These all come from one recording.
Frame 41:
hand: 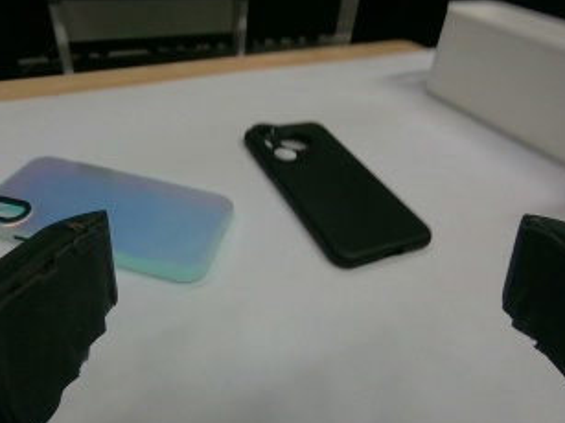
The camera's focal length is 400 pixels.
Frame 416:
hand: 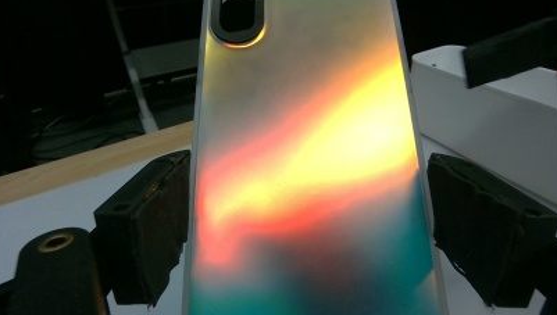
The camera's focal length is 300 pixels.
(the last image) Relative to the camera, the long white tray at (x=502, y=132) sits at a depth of 0.313 metres.
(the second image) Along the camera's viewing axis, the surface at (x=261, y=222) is 0.081 metres out.
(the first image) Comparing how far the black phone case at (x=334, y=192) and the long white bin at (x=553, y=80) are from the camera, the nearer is the black phone case.
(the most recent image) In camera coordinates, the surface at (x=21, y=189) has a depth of 0.364 metres.
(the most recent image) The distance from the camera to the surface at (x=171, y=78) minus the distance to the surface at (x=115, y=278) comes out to 2.033 metres.
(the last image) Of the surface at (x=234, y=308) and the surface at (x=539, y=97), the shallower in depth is the surface at (x=234, y=308).
